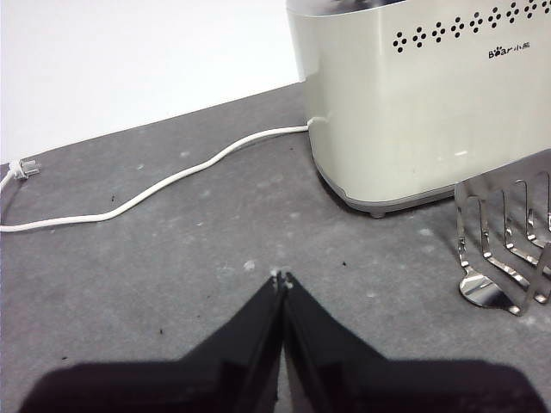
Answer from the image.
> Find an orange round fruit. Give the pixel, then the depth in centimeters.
I can't tell, because I don't see any orange round fruit.
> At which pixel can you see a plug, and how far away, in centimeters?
(26, 168), 64.1 cm
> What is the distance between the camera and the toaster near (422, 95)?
27.6 cm.
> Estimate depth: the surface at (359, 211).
35.8 cm.
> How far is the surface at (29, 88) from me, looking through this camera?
66.1 cm.
